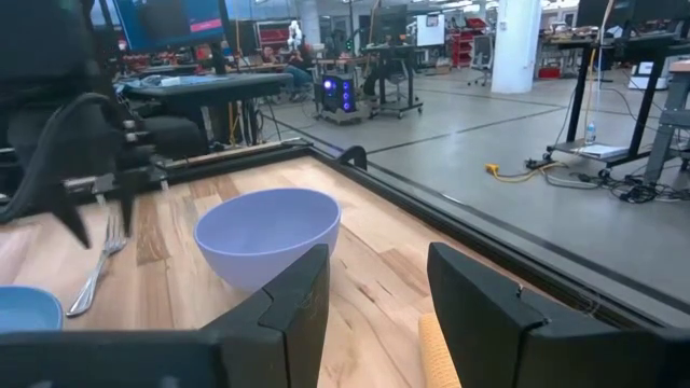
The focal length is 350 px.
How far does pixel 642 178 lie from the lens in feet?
8.287

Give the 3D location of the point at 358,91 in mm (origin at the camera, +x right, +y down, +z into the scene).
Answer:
(187, -1524, 5049)

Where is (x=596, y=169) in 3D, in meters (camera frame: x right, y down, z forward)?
(2.072, -0.221, 2.858)

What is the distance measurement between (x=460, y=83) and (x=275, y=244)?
21.098 ft

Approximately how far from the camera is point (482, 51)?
5.754 metres

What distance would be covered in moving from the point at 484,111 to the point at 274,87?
4.363 m

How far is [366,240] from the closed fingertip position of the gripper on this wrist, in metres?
0.345

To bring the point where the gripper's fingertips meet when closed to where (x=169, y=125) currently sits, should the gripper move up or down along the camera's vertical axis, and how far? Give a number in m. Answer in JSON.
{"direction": "up", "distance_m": 0.085}

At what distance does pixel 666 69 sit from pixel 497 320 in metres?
3.407

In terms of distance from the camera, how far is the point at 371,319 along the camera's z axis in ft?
1.058

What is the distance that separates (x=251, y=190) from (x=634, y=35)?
9.976ft

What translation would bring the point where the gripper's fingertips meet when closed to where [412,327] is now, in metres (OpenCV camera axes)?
(0.049, 0.098, 0.202)

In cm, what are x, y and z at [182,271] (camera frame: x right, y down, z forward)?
(-19.3, 8.8, 41.3)

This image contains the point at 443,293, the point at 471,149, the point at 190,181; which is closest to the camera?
the point at 443,293

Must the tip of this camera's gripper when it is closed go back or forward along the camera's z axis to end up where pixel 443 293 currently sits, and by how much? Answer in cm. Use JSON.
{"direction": "back", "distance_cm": 1.8}

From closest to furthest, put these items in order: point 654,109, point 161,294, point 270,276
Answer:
point 270,276 < point 161,294 < point 654,109

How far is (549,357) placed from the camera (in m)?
0.053

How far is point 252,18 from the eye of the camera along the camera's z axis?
465.3cm

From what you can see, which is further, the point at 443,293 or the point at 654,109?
the point at 654,109

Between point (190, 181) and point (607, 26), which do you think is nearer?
point (190, 181)

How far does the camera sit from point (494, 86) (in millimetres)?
5511

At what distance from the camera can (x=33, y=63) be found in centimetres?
19.1

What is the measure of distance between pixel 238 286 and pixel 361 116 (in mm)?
4728

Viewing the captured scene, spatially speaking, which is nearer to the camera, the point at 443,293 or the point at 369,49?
the point at 443,293

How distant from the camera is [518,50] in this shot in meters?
5.185

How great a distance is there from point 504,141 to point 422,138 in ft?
2.835

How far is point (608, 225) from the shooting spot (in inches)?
82.09
